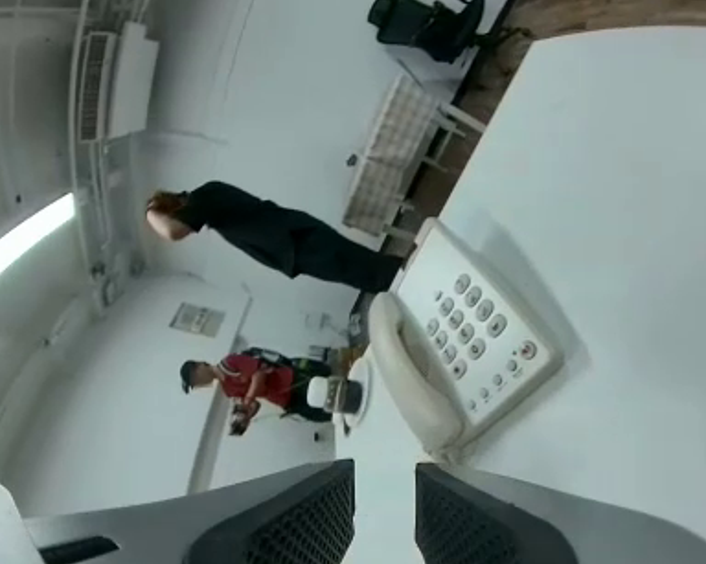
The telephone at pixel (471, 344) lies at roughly 22.2 cm from the camera.
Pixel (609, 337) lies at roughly 13.8 cm from the camera.
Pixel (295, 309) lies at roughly 385.4 cm from the camera.
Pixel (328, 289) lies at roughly 375.5 cm from the camera.
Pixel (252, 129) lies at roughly 277.5 cm from the camera.
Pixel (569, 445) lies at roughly 13.6 cm from the camera.
